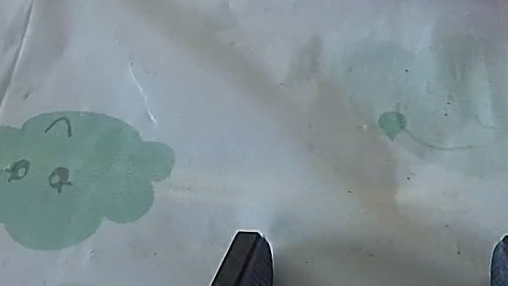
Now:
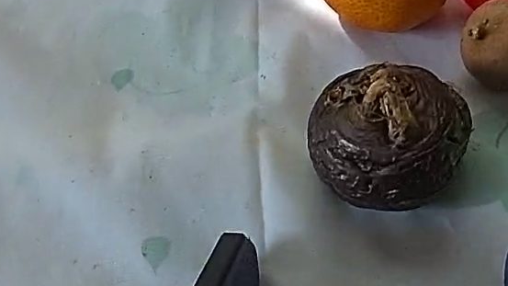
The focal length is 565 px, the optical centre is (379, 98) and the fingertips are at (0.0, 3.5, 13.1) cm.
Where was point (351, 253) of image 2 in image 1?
out of view
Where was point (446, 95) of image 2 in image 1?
out of view
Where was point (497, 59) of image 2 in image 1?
out of view
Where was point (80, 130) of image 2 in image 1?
[358, 185]
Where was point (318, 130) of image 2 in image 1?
out of view
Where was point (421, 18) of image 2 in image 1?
out of view
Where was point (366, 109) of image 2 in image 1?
out of view
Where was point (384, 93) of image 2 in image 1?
out of view
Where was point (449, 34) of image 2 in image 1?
out of view
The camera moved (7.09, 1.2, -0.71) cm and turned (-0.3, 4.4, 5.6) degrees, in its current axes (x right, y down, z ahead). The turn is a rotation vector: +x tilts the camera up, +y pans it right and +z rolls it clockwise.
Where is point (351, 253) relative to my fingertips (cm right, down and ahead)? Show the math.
In image 1: out of view, so can't triangulate
Depth ≈ 12.8 cm
Right of the camera = (x − centre x) × depth / focal length = (351 − 379) × 12.8 / 565 = -0.6 cm
Down from the camera = (y − centre y) × depth / focal length = (253 − 98) × 12.8 / 565 = 3.5 cm
From the fingertips = (right, down, depth) − fingertips = (-0.6, 3.5, 12.8) − (0.0, 3.5, 13.1) = (-0.6, 0.0, -0.3) cm
Between the fingers? yes
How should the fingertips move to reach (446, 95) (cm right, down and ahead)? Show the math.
In image 1: out of view, so can't triangulate
Depth ≈ 13.1 cm
Right of the camera = (x − centre x) × depth / focal length = (446 − 379) × 13.1 / 565 = 1.6 cm
Down from the camera = (y − centre y) × depth / focal length = (95 − 98) × 13.1 / 565 = -0.1 cm
From the fingertips = (right, down, depth) − fingertips = (1.6, -0.1, 13.1) − (0.0, 3.5, 13.1) = (1.6, -3.6, 0.0) cm
Between the fingers? no
